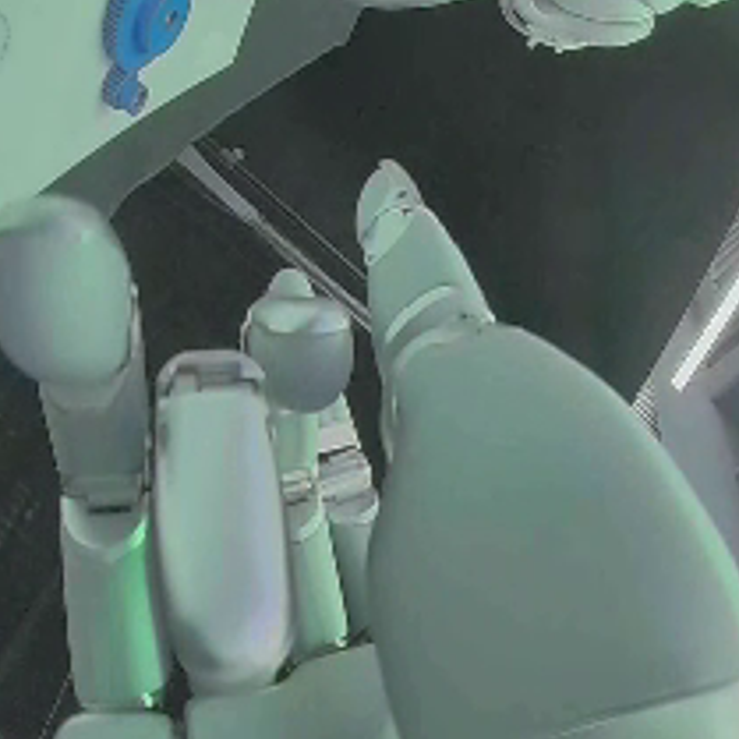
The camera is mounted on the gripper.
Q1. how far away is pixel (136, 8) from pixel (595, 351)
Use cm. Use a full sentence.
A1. As the crow flies, pixel (595, 351) to pixel (136, 8) is 128.8 cm.

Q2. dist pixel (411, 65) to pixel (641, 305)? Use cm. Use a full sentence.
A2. In the real scene, pixel (411, 65) and pixel (641, 305) are separated by 80.9 cm, point to point.

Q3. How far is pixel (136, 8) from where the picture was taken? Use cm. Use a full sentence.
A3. The z-distance from the camera to pixel (136, 8) is 19.6 cm.

